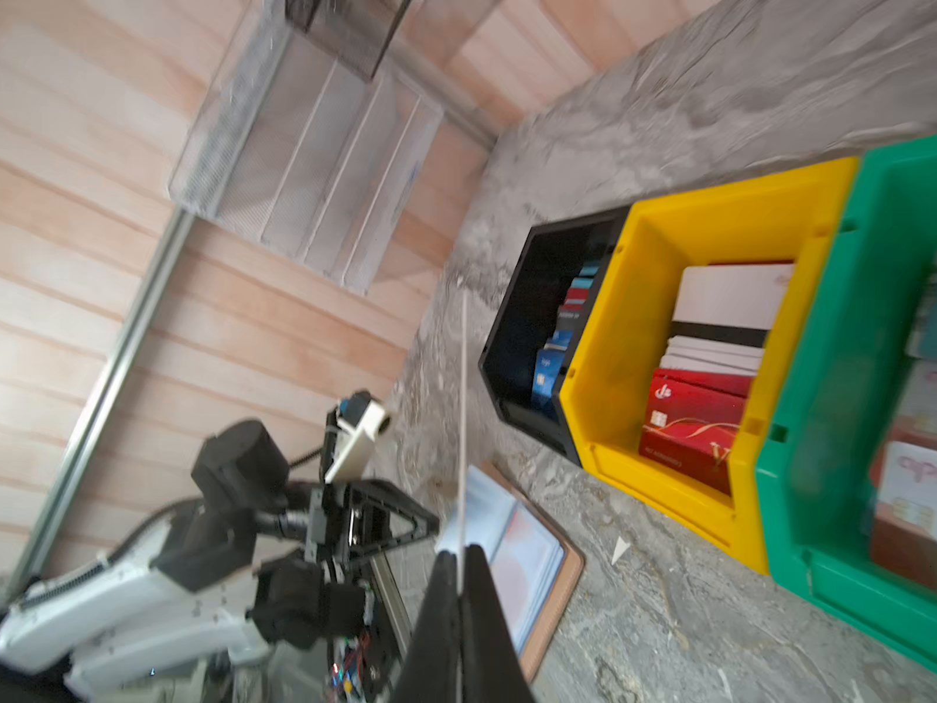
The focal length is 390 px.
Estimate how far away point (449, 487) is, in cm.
49.1
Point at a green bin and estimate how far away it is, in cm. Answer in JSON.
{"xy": [830, 430], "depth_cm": 16.7}
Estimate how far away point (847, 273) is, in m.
0.162
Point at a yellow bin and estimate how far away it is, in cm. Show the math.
Position in the image: (771, 218)
Edges: (590, 317), (791, 362)
Size in the image = √((791 − 590)² + (362 − 317)²) = 206 px
Physical size ≈ 11.5 cm
Distance = focal length × physical size / size in the image = 390 × 11.5 / 206 = 21.8 cm
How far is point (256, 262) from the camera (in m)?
0.673
